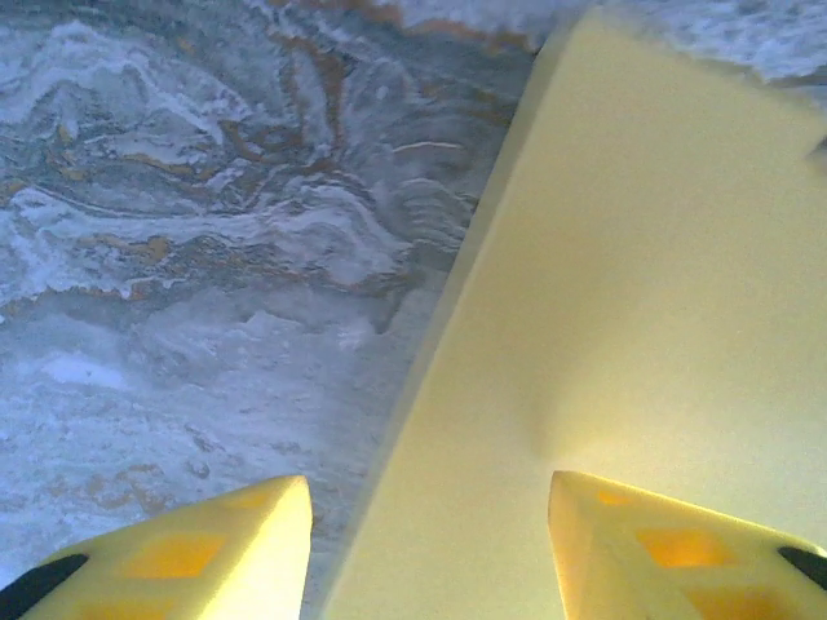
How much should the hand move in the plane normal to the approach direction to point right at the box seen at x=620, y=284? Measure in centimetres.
right 4.3 cm, up 2.8 cm

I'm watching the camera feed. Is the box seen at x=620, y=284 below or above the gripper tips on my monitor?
above

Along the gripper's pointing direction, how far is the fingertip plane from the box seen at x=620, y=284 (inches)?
1.4 in

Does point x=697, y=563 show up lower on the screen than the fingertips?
yes

